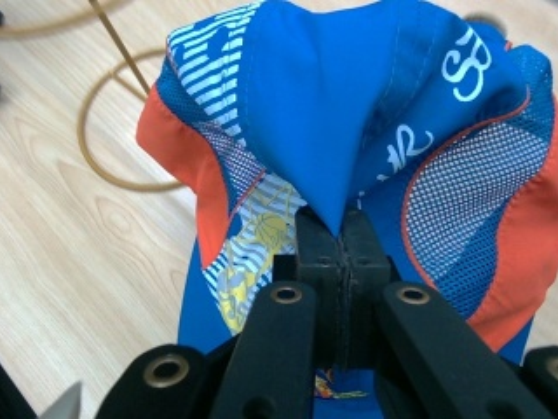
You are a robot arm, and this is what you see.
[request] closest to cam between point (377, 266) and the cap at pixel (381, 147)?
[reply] Point (377, 266) is nearer.
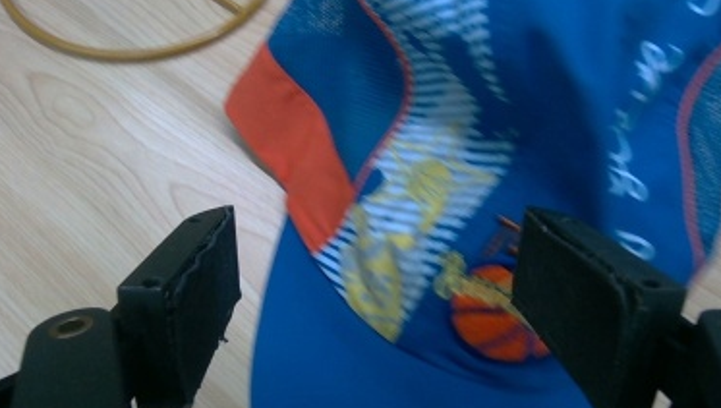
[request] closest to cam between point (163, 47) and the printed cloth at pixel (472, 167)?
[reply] The printed cloth at pixel (472, 167) is nearer.
